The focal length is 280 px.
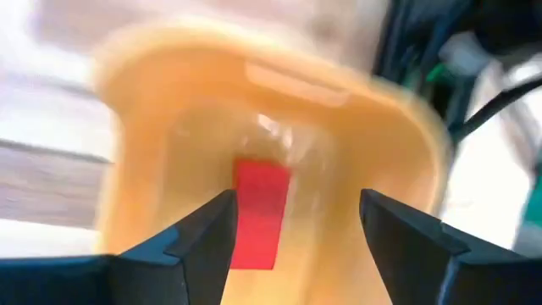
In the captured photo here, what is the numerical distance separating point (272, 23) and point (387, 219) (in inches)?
5.57

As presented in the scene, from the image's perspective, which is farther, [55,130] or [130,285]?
[55,130]

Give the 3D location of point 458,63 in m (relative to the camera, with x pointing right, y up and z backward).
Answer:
(0.104, 0.051, -0.156)

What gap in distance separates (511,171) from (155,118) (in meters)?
0.30

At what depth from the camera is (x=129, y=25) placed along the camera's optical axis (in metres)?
0.15

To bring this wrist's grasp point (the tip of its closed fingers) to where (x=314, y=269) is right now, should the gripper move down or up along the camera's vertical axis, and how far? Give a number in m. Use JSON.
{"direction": "down", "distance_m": 0.064}

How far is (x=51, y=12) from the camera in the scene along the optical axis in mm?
144

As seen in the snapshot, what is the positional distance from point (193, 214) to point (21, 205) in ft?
0.46

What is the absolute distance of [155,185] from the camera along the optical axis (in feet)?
0.55

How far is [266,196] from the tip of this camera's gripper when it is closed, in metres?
0.05

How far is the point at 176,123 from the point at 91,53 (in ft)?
0.19

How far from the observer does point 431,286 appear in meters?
0.07

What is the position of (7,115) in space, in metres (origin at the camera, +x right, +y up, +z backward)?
(-0.143, 0.020, -0.145)

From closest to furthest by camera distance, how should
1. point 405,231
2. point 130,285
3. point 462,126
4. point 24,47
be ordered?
point 130,285, point 405,231, point 24,47, point 462,126

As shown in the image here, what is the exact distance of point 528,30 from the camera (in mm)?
122

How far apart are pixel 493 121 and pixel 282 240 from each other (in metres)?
0.20

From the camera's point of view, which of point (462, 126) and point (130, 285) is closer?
point (130, 285)

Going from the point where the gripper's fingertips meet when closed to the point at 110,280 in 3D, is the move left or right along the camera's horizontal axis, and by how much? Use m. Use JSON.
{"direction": "left", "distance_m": 0.033}

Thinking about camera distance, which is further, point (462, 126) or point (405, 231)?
point (462, 126)

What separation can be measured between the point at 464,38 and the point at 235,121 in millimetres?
134

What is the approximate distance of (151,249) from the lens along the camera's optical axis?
0.06 m

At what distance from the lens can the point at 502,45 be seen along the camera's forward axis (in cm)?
12.9

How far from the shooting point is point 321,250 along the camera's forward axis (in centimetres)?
19.3

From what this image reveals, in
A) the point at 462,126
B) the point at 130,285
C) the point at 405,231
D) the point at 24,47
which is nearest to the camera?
the point at 130,285

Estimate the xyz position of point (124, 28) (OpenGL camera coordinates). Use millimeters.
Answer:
(-86, 70, -154)

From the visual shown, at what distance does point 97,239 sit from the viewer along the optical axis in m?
0.16

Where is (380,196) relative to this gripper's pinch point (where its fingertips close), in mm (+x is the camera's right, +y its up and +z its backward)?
(26, 3, 14)
